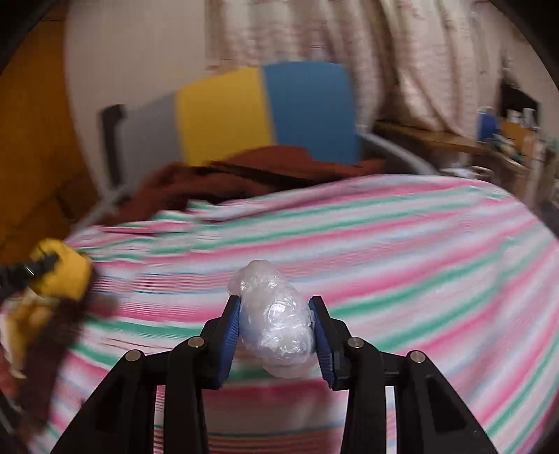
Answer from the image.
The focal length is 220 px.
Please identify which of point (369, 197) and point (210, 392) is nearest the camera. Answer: point (210, 392)
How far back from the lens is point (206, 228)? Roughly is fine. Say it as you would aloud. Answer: thirty-one centimetres
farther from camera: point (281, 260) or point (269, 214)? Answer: point (269, 214)
